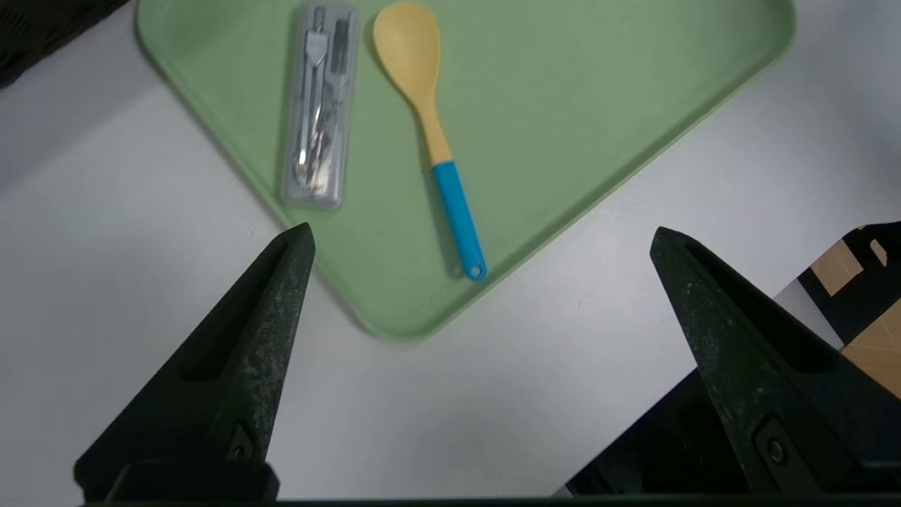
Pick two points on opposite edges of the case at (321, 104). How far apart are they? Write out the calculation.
True size ≈ 3.6 cm
Endpoints: (289, 102), (350, 107)
Size in pixels = √((350 − 289)² + (107 − 102)²) = 61 px
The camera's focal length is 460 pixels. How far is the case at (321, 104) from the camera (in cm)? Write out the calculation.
Depth = focal length × true size / size in pixels = 460 × 3.6 / 61 = 27.1 cm
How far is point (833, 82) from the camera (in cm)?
34.3
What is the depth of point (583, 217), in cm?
31.2
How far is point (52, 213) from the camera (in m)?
0.263
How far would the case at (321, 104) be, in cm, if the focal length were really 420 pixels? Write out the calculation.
Depth = focal length × true size / size in pixels = 420 × 3.6 / 61 = 24.8 cm
